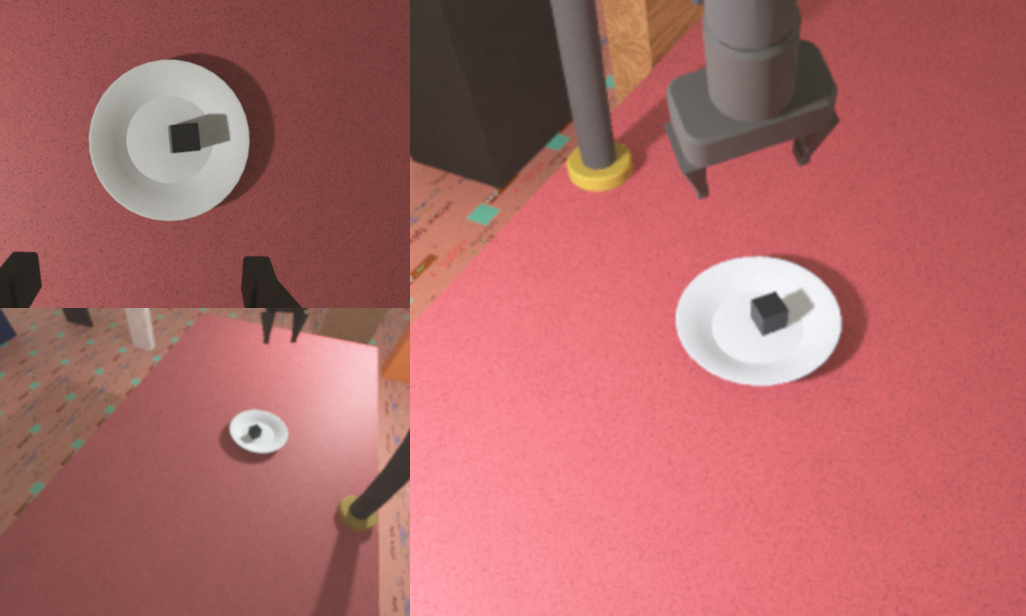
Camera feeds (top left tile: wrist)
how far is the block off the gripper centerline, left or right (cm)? right by 1.1
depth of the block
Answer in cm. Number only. 36.0
